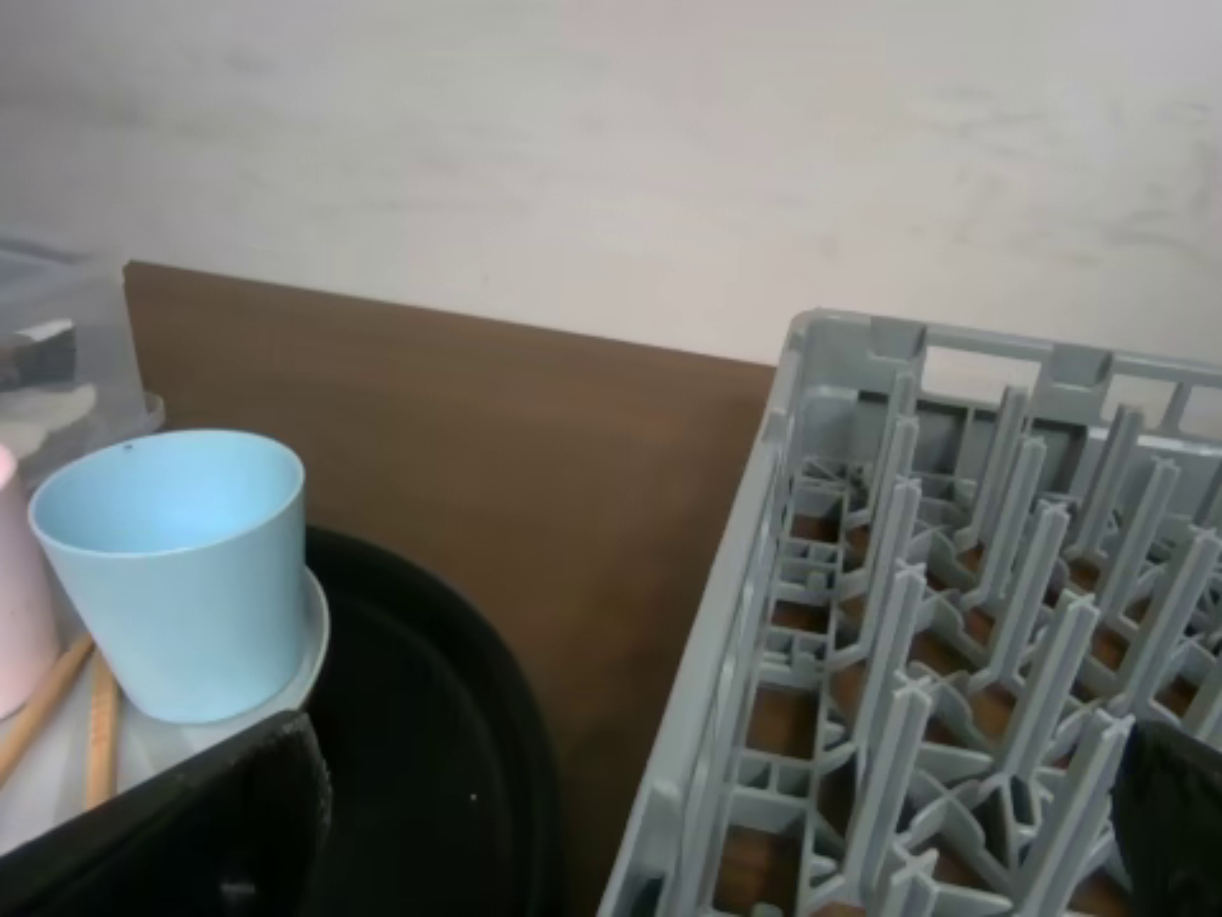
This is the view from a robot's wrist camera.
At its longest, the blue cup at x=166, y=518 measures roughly 99 millimetres.
